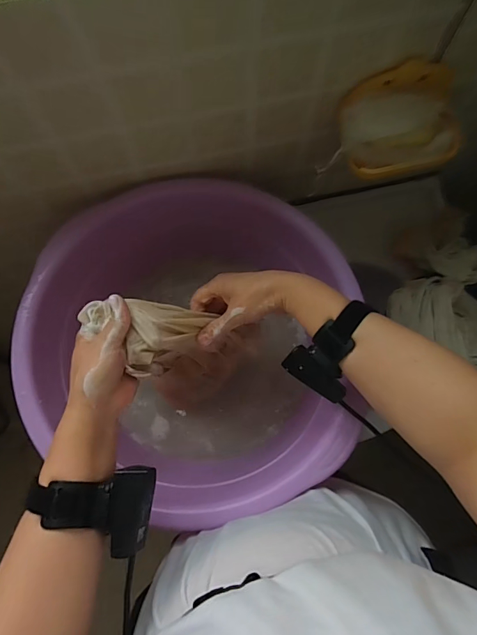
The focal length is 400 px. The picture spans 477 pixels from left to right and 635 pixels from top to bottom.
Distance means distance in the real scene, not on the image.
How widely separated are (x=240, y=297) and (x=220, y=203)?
20.2 cm

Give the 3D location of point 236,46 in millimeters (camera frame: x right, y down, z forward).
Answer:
(-2, -259, 377)

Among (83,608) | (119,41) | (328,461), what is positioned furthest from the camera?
(328,461)

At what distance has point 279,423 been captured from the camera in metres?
0.581

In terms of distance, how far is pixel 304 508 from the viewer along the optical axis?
0.402m

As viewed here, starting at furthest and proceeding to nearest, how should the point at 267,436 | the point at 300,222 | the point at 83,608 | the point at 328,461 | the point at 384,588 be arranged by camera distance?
1. the point at 267,436
2. the point at 300,222
3. the point at 328,461
4. the point at 83,608
5. the point at 384,588

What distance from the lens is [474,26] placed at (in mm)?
427

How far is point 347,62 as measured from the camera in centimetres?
42.2

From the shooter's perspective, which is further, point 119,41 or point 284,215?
point 284,215

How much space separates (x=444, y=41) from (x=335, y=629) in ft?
1.776

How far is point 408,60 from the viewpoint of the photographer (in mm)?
436

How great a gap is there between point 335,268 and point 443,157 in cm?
18.6

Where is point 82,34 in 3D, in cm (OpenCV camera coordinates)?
(-13.1, -23.9, 33.4)

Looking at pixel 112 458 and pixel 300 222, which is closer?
pixel 112 458

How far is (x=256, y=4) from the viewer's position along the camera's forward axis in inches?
13.63

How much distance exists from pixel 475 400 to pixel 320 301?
0.159 meters

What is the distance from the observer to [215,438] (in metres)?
0.590

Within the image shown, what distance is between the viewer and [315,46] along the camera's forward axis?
0.391 metres

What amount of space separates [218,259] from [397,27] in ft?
1.167

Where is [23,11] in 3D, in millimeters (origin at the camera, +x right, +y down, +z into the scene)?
(-168, -241, 310)

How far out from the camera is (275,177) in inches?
24.00

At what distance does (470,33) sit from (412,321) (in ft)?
1.137

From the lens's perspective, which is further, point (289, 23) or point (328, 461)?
point (328, 461)
